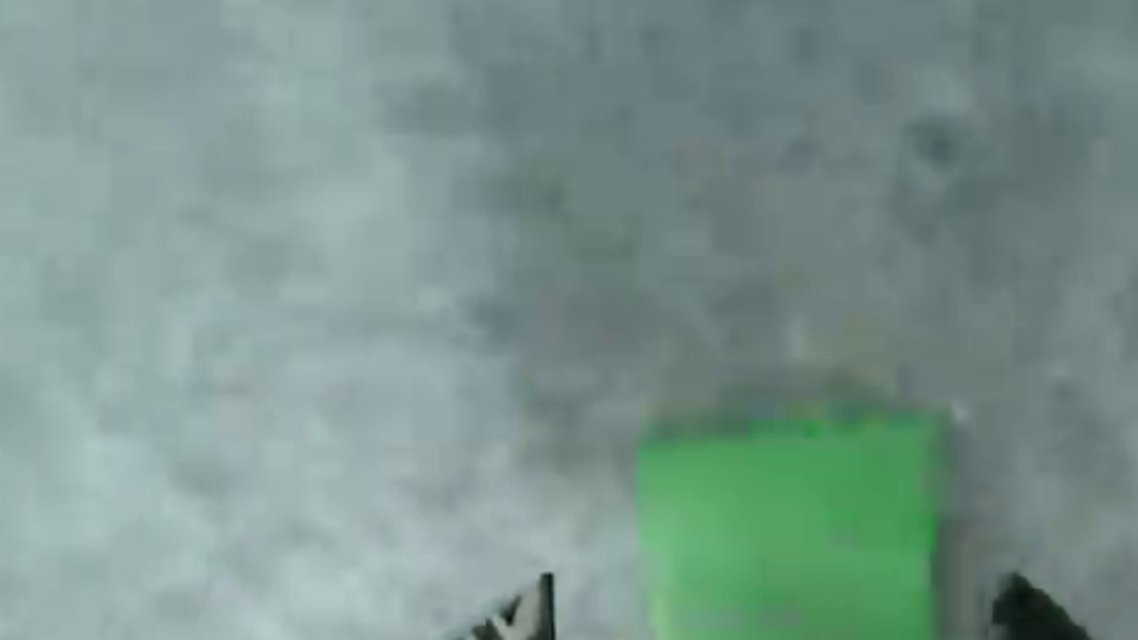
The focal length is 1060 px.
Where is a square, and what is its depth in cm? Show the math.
Location: (791, 533)
Endpoints: (647, 564), (935, 550)
Size in the image = sqrt((935 - 647)**2 + (564 - 550)**2) = 288 px
True size ~ 3.9 cm
Distance from the camera = focal length * true size / size in the image = 1060 * 3.9 / 288 = 14.4 cm
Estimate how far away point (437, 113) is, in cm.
13.7
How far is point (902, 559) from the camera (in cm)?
14.4
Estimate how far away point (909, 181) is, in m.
0.139
